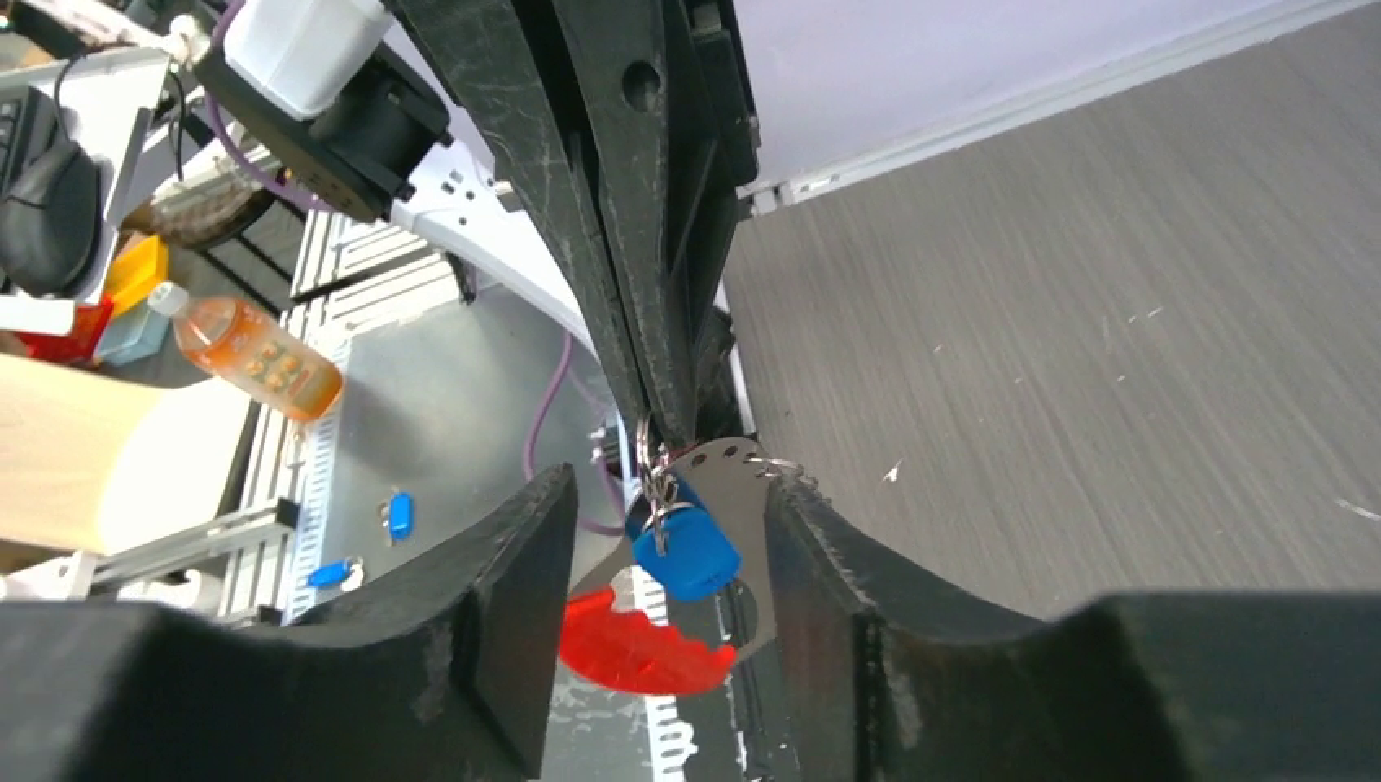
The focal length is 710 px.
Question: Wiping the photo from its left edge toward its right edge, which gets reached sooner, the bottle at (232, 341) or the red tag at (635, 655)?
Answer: the bottle

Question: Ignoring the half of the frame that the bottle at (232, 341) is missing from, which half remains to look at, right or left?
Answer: left

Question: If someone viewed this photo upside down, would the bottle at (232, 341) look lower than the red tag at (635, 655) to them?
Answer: yes

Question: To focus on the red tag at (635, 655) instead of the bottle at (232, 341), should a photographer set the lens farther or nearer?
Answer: nearer

